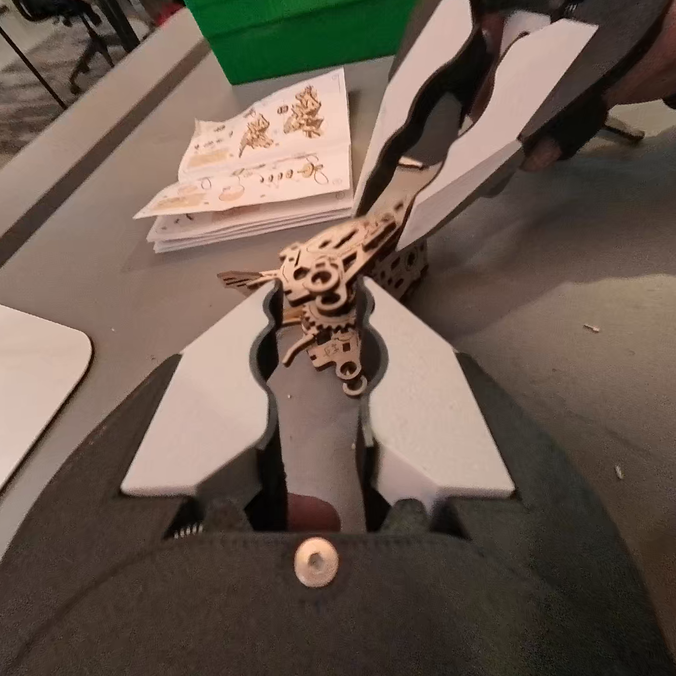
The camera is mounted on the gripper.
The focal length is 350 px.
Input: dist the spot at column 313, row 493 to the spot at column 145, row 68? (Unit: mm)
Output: 638 millimeters
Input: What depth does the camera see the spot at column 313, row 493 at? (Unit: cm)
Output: 16.6 centimeters
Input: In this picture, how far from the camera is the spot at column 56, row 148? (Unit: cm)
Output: 41.6 centimeters
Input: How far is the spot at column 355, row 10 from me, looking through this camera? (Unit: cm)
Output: 31.4 centimeters
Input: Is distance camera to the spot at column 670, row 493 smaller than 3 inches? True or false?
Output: False
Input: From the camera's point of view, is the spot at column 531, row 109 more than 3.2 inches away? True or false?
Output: True
